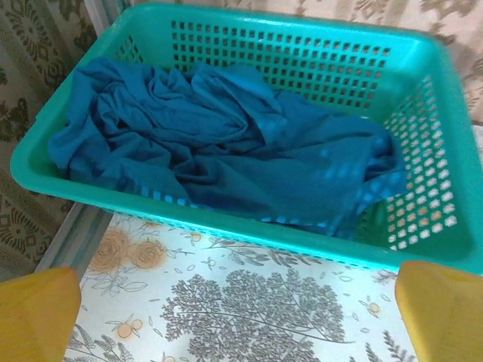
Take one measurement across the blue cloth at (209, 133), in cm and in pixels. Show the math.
Actual size: about 30.2 cm
Edge pixels: (69, 104), (405, 175)
Size in pixels = sqrt((405 - 69)^2 + (175 - 104)^2) = 343 px
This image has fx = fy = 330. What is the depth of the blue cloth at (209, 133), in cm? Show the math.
Distance = focal length * actual size / size in pixels = 330 * 30.2 / 343 = 29.1 cm
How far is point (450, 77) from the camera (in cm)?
29.9
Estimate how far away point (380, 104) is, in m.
0.38
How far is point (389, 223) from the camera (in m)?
0.30
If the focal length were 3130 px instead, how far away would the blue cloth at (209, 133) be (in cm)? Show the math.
Distance = focal length * actual size / size in pixels = 3130 * 30.2 / 343 = 275.6 cm
